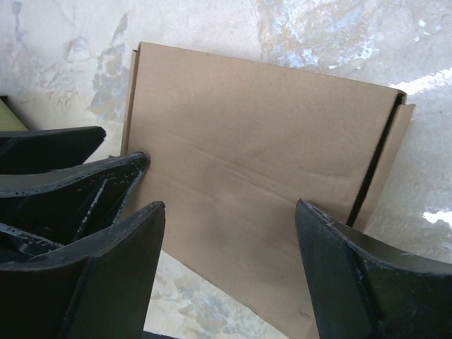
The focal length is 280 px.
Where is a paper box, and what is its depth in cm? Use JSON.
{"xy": [244, 138], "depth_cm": 16.5}
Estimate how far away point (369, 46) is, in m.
0.17
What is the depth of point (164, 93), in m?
0.19
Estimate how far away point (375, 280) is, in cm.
6.7
